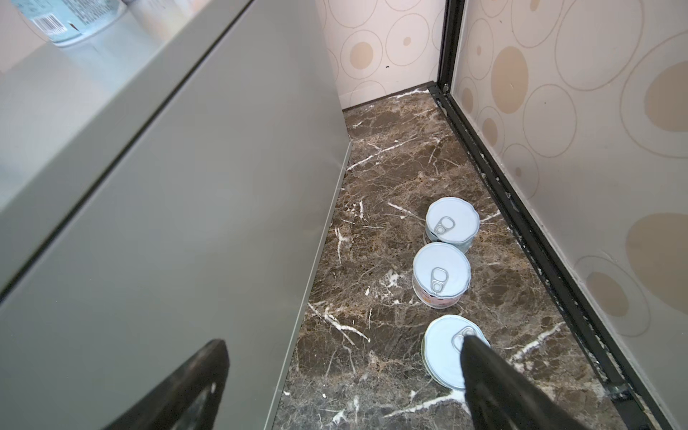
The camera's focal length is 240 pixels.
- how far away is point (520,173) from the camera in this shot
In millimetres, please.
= 467
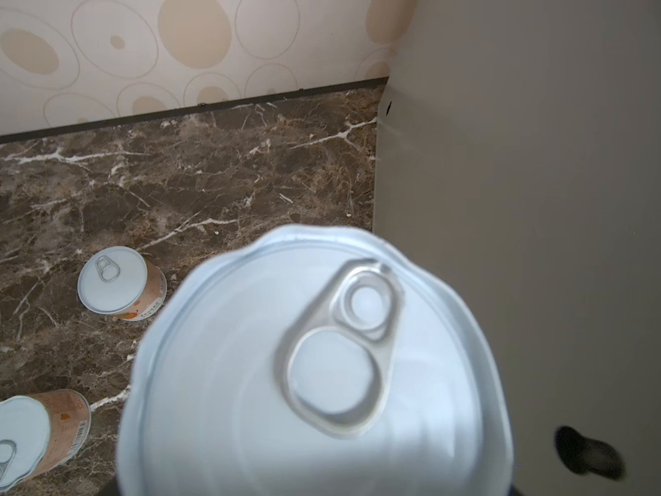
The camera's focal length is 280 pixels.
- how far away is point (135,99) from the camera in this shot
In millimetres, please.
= 449
